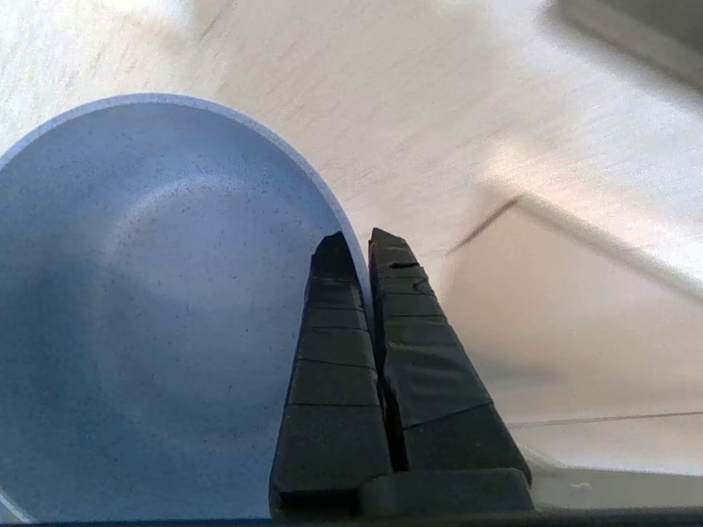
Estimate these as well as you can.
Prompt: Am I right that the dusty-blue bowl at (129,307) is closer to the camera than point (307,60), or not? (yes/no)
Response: Yes.

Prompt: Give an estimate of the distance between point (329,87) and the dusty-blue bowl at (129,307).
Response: 19.4 centimetres.

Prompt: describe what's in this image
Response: A black gripper straddles the rim of a speckled blue bowl on a pale, light-coloured surface, with a clear or pale box-like object to the right.

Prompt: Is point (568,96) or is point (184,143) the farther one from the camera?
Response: Point (568,96).

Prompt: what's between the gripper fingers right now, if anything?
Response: The rim of a blue bowl is between the fingers.

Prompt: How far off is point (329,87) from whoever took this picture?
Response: 29.1 centimetres.

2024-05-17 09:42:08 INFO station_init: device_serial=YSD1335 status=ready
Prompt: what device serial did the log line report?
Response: YSD1335

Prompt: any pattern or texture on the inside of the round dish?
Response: Yes, it has small dark speckles scattered over its surface.

